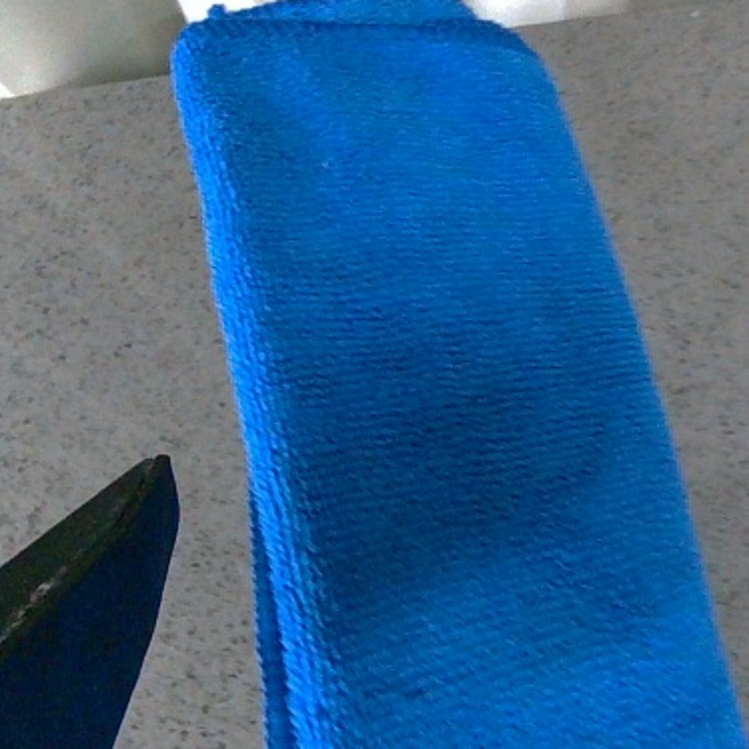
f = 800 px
depth of the blue towel near (483, 597)
[centimeters]
Answer:
14.7
